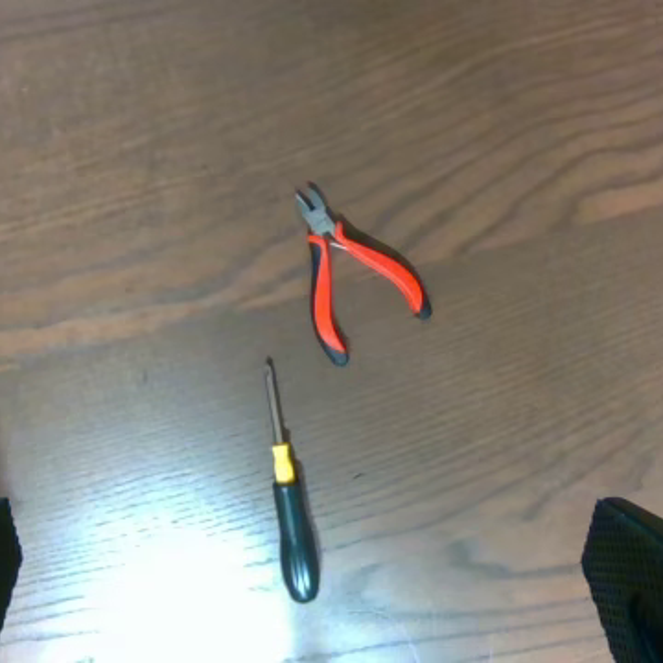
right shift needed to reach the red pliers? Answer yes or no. yes
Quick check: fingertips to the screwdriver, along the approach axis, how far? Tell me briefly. Approx. 214 millimeters.
